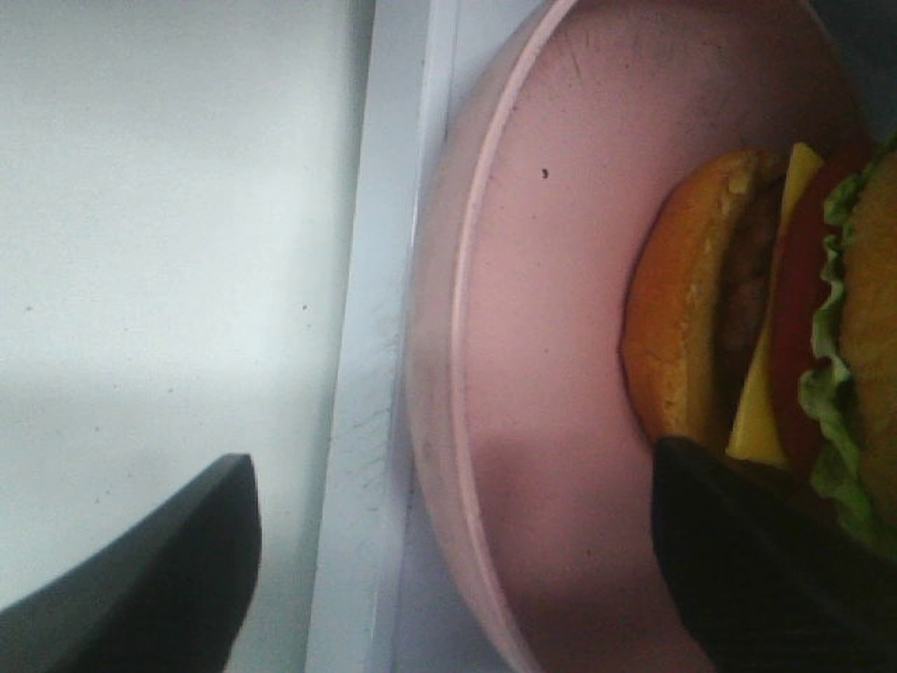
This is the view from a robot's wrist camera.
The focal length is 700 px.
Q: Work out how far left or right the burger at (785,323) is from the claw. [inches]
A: 3.6 inches right.
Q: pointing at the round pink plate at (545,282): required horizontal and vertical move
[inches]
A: Approximately 1.1 inches right and 0.4 inches up.
